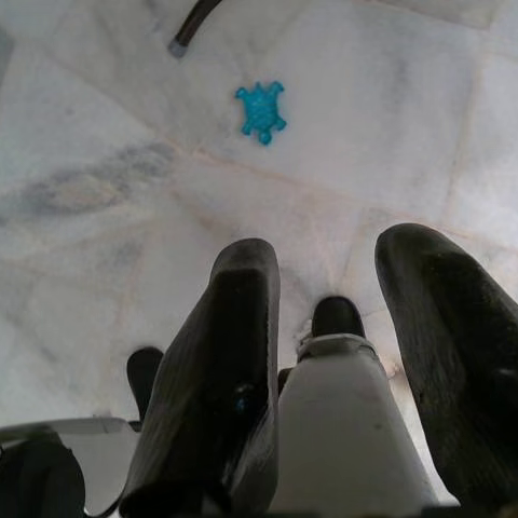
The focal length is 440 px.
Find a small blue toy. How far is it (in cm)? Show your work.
Location: (259, 101)
Edges: (258, 82), (264, 143)
Apparent size = sqrt((264 - 258)^2 + (143 - 82)^2) = 61 px
True size: about 9.2 cm
Depth = focal length * true size / apparent size = 440 * 9.2 / 61 = 66.4 cm
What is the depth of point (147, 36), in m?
0.66
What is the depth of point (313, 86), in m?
0.64
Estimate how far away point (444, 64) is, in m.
0.62
